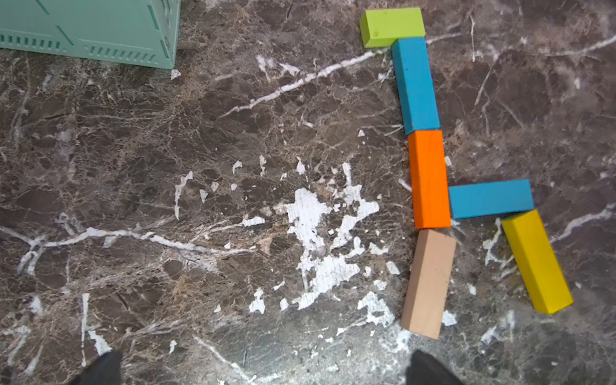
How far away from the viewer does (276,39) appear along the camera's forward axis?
11.80 inches

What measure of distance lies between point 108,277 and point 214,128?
156mm

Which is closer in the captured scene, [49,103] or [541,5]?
[49,103]

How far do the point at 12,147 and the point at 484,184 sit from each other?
44.1 cm

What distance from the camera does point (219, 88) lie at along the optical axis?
0.908 ft

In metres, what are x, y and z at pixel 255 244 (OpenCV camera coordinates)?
(-0.050, 0.046, 0.263)

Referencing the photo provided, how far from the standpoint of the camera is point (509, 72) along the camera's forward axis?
36.4cm

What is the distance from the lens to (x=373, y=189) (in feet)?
0.989

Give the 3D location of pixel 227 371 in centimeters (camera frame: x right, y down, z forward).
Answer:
(-7.1, 14.6, 24.0)

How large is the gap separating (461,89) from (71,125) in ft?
1.286

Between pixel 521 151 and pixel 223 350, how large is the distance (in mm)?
361

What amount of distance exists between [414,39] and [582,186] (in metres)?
0.239

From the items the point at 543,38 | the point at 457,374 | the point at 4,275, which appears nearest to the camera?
the point at 4,275

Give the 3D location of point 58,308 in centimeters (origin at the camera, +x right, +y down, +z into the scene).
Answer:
(-20.9, 9.1, 21.2)

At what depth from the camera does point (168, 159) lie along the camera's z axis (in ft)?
0.834

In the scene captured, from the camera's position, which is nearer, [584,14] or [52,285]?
[52,285]

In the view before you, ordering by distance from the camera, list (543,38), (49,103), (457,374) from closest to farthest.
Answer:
1. (49,103)
2. (457,374)
3. (543,38)

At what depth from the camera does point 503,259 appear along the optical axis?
0.327m

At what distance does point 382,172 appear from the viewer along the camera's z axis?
1.006 ft

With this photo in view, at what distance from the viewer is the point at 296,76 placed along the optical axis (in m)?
0.299

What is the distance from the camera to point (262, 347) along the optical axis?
0.251 m

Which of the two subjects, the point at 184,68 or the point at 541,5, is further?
the point at 541,5

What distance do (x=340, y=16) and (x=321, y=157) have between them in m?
0.147
